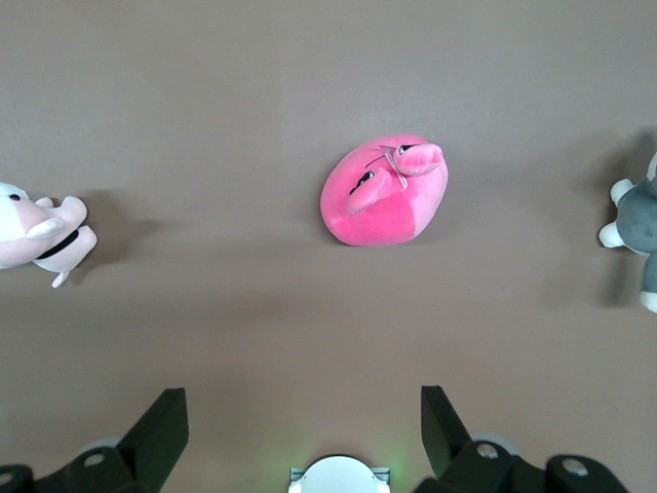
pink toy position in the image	[385, 191]
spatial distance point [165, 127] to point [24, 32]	25 cm.
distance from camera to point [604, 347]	69 cm.
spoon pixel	Not in frame.
